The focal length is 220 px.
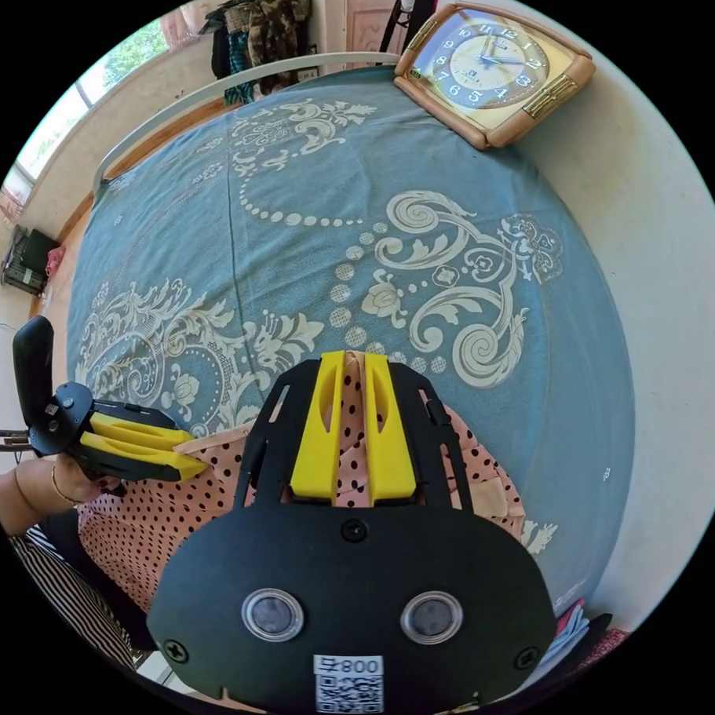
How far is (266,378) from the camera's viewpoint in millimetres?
160

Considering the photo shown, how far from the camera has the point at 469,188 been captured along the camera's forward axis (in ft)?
0.622

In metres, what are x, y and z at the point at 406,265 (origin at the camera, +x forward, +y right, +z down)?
(0.175, 0.042, -0.078)

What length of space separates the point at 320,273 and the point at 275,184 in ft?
0.436

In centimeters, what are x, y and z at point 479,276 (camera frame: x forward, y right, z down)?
(17.5, 11.1, -7.3)

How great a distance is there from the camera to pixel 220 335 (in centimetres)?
16.3

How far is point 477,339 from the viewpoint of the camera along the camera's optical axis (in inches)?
6.60

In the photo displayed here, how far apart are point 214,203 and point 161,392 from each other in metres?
0.208

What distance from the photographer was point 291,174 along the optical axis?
0.187 m

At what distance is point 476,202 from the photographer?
0.187m

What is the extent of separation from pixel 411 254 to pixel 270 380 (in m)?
0.157

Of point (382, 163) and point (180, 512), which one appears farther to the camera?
point (382, 163)

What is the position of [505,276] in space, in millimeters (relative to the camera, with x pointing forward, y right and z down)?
(176, 143, -78)

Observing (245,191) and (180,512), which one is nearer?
(180,512)

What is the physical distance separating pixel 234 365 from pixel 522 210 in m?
0.352

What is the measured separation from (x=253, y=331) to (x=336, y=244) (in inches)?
3.99

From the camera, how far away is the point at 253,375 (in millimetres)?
160

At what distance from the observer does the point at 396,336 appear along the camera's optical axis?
16.7 centimetres

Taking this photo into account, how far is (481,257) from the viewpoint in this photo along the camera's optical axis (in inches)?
6.99

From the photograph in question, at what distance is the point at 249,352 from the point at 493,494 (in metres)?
0.228
